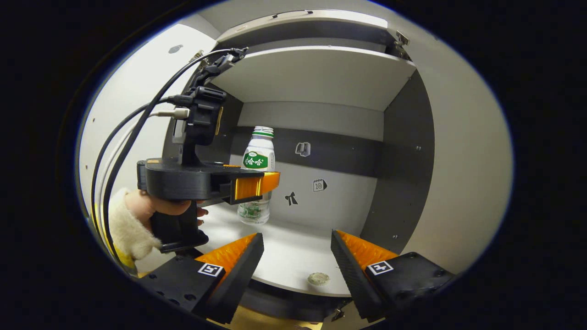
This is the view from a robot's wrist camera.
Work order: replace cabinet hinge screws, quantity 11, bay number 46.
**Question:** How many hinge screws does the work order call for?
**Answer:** 11 screws

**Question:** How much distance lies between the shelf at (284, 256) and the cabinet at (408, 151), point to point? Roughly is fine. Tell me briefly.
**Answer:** Approximately 33 cm.

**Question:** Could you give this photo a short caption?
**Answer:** A hand-held gripper reaches toward a bottle inside a cabinet, seen from another gripper's camera.

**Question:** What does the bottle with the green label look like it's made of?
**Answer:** Plastic

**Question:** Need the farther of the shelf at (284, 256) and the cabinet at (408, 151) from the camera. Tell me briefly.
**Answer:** The shelf is deeper.

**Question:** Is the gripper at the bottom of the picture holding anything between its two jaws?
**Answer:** No, the jaws at the bottom are open and empty.

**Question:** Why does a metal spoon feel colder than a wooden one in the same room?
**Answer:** Metal conducts heat away from your hand faster than wood does, so it feels colder.

